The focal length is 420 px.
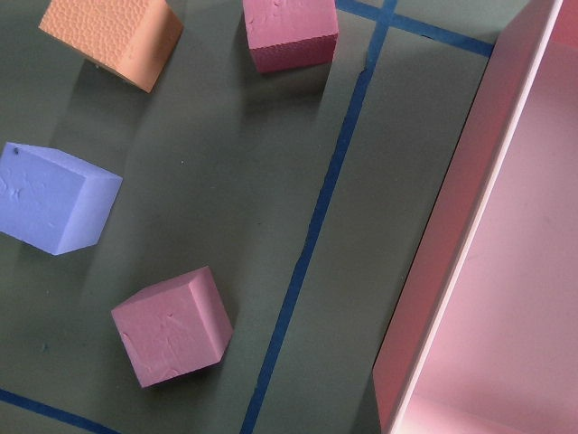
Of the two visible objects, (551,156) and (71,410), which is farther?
(71,410)

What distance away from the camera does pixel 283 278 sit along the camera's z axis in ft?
1.115

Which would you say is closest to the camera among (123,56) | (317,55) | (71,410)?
(123,56)

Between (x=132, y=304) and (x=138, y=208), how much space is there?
0.282 feet

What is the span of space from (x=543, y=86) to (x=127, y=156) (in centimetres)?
33.2

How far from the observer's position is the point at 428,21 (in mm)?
323

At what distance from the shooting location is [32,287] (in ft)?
1.141

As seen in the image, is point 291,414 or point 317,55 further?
point 291,414

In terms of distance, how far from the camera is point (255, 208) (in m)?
0.337

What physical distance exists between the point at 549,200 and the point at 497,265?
0.065 m

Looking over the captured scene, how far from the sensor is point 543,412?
0.338m

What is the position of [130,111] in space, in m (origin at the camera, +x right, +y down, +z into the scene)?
(-0.128, -0.083, 0.335)

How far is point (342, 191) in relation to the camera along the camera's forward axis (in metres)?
0.334

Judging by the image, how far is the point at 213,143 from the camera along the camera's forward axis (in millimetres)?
335

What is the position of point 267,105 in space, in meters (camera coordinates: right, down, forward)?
(-0.018, -0.088, 0.331)

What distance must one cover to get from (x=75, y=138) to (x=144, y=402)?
226 millimetres

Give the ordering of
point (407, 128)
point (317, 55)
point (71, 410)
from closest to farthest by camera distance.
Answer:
point (317, 55) → point (407, 128) → point (71, 410)

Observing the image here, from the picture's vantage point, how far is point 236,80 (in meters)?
0.331

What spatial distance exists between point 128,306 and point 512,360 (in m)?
0.299

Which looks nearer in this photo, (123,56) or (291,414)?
(123,56)

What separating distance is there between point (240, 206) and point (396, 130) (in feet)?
0.453

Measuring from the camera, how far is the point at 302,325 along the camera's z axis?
342 mm

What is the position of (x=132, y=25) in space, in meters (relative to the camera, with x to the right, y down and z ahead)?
(-0.104, -0.125, 0.274)
